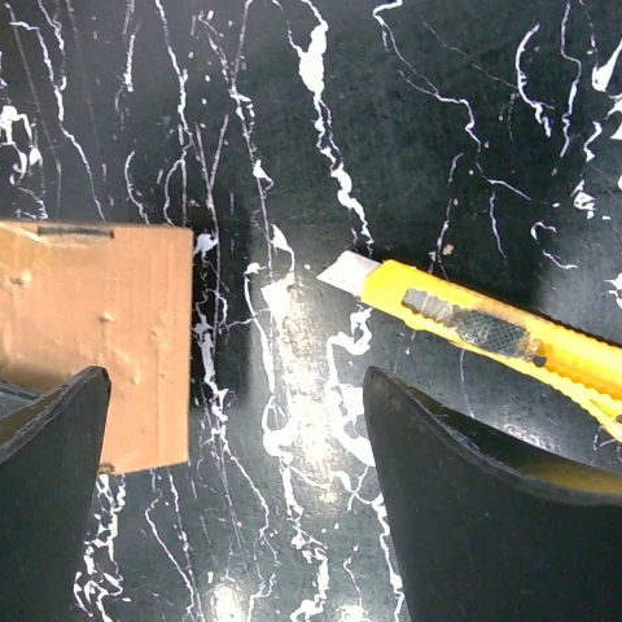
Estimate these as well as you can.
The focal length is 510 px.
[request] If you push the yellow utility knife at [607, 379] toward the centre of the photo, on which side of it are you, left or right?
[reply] right
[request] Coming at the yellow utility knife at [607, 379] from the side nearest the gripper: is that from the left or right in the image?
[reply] left
